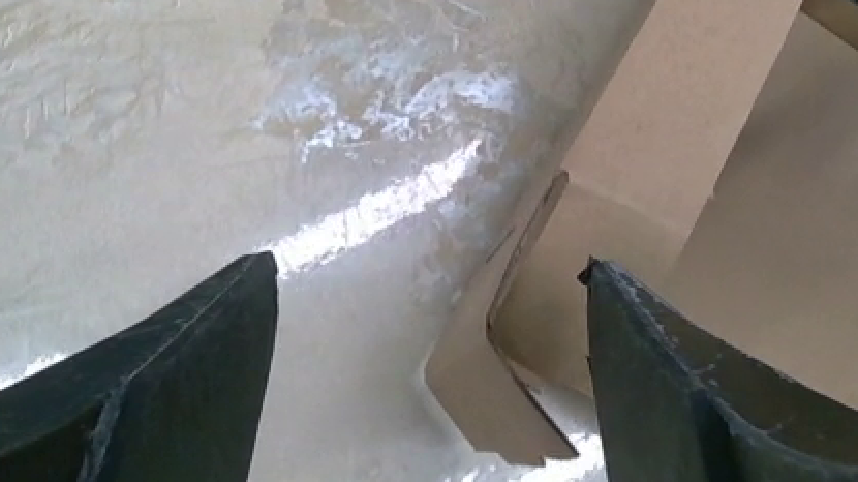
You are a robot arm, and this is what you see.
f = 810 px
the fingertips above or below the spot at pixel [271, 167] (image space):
below
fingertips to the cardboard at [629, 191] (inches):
1.9
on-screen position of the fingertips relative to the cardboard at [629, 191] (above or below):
below
